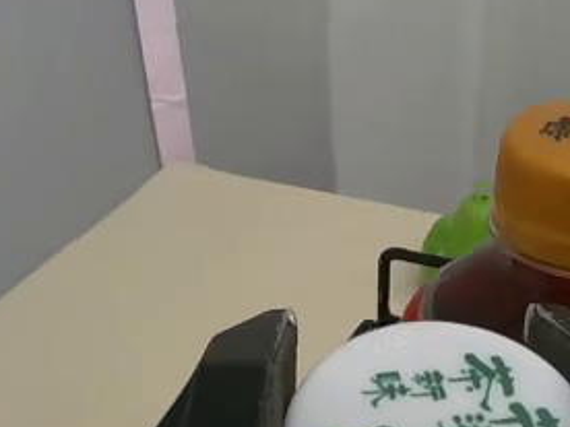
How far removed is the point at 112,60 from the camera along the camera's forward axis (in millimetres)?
817

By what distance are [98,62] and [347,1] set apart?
247 mm

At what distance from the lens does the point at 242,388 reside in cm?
7.5

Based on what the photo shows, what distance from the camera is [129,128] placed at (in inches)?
33.57

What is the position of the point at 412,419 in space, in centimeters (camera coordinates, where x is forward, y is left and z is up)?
(7.5, -1.2, -1.9)

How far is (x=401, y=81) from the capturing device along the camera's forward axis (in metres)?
0.873

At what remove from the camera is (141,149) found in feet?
2.866

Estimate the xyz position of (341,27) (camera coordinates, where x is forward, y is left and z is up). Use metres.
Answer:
(0.802, -0.057, 0.181)

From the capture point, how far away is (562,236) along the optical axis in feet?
0.356

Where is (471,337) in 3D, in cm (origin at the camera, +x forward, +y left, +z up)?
(8.3, -2.0, -1.3)

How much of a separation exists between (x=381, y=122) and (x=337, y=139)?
0.058 m

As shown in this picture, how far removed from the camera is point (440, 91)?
0.910 m

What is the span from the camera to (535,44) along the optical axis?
83.8 centimetres

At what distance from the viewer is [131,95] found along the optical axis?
2.782ft
